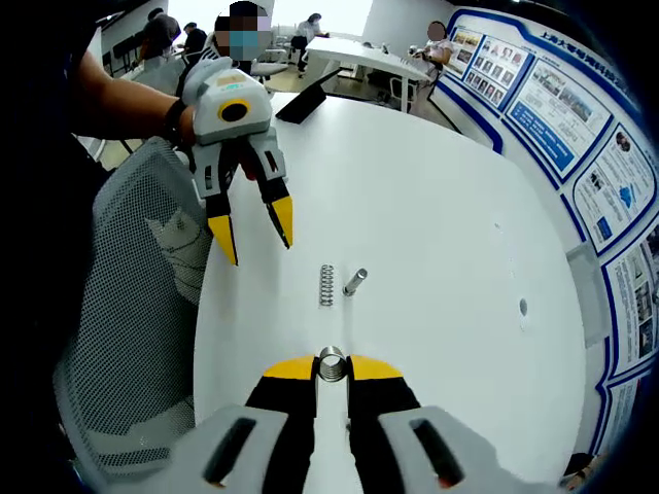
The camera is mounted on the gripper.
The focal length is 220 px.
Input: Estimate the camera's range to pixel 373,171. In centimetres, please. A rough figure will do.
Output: 41 centimetres
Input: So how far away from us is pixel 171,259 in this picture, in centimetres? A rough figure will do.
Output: 22 centimetres
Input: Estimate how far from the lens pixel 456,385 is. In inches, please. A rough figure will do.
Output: 9 inches
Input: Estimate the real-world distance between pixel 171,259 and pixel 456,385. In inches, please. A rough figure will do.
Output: 17 inches
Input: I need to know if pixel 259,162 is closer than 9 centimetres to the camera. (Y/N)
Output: N
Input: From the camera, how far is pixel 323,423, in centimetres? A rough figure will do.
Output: 19 centimetres
